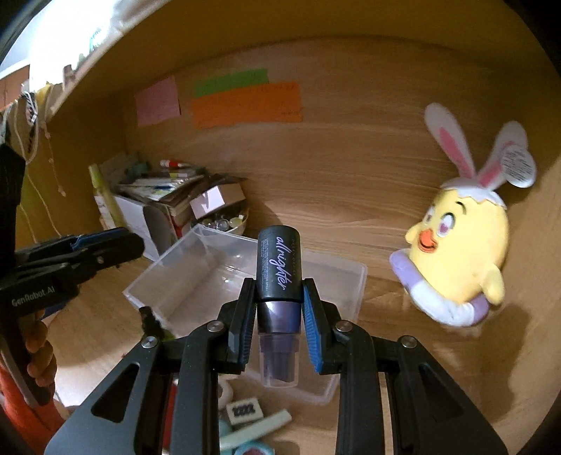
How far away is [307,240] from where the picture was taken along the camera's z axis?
0.415 m

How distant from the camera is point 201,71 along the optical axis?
285 mm

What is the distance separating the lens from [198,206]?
1.187 ft

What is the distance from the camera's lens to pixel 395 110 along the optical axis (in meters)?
0.231

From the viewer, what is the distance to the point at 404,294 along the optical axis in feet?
0.905

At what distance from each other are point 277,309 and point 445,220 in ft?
0.713

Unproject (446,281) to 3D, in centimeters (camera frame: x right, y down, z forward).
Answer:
(18.7, 5.4, 17.9)

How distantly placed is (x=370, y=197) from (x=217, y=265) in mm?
281

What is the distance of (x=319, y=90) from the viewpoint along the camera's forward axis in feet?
0.840

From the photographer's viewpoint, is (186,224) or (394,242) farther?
(186,224)

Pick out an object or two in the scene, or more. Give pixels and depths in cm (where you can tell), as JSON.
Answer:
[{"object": "plush chick", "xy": [459, 255], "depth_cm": 16.8}, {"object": "dark spray bottle", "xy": [278, 269], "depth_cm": 11.0}, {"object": "clear plastic bin", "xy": [350, 298]}]

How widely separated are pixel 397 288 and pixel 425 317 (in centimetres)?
6.8

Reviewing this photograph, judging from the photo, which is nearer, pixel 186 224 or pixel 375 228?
pixel 375 228

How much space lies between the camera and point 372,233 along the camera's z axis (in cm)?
35.7

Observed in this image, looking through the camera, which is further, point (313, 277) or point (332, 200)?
point (332, 200)

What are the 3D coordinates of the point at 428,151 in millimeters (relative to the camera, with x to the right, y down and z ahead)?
(222, -118, 242)

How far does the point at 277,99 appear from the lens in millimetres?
284

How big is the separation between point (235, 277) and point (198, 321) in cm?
9.5
